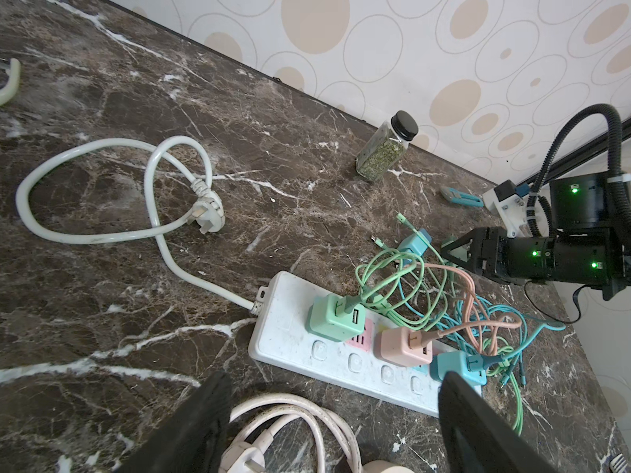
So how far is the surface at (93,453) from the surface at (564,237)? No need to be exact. 0.50 m
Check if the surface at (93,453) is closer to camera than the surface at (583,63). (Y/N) Y
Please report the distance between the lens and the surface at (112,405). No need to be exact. 0.20 m
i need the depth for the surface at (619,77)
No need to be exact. 0.50 m
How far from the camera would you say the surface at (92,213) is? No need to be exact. 0.25 m
